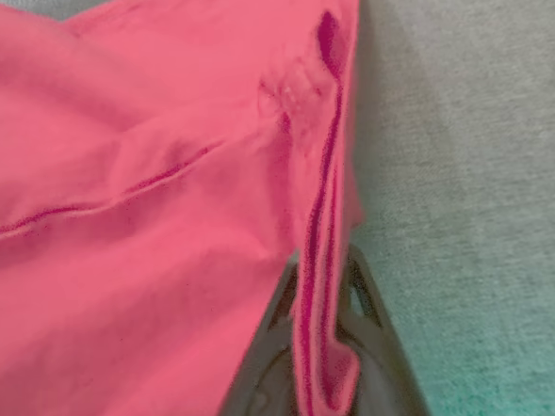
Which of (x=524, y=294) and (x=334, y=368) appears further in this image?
(x=524, y=294)

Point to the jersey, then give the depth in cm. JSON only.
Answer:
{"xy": [0, 222], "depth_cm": 14.1}

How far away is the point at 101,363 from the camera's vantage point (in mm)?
112

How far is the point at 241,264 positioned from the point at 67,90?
11.5 cm

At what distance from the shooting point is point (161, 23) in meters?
0.215

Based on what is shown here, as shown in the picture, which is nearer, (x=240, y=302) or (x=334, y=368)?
(x=334, y=368)

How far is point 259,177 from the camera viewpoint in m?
0.121

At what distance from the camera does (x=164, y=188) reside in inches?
5.20

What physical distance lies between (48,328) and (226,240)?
0.156ft

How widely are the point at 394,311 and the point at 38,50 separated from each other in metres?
0.176

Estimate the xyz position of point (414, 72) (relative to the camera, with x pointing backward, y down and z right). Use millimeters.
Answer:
(-157, -47, 47)

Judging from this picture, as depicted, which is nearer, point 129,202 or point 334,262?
point 334,262

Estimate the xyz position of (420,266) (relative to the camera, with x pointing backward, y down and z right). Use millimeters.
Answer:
(-112, 15, 36)

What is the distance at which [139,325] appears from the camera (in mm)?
113

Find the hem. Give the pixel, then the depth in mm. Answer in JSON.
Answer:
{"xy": [319, 355], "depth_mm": 74}

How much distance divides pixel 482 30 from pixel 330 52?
0.222 ft

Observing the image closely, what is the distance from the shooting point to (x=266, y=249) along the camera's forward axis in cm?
11.4

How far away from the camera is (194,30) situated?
0.201m

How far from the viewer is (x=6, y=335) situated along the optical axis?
0.120m
